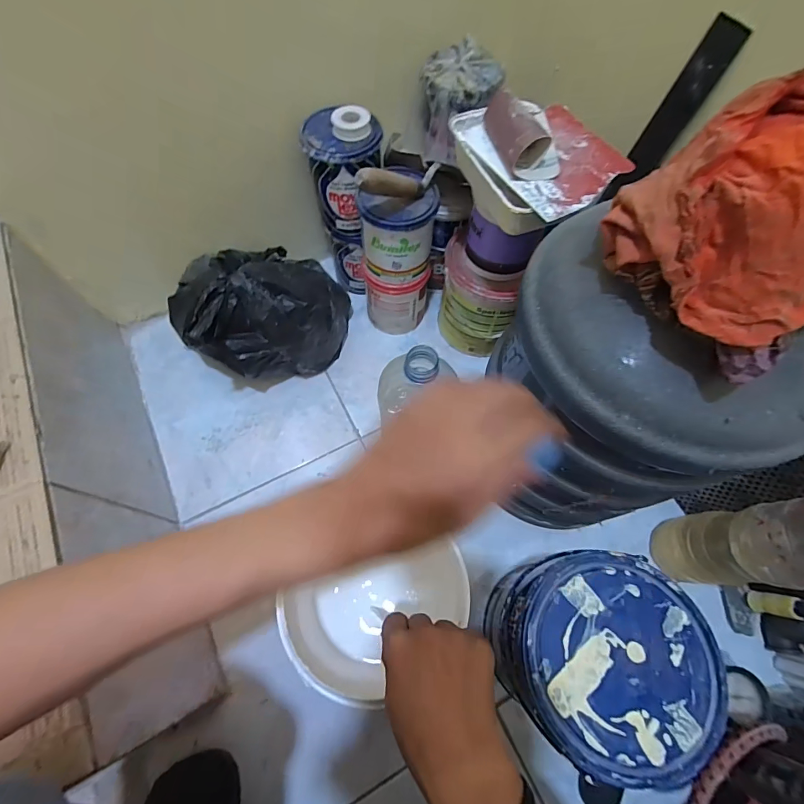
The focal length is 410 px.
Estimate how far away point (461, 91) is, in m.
0.520
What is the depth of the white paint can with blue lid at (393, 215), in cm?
58.8
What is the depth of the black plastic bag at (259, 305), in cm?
62.4
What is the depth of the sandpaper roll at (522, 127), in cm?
44.2
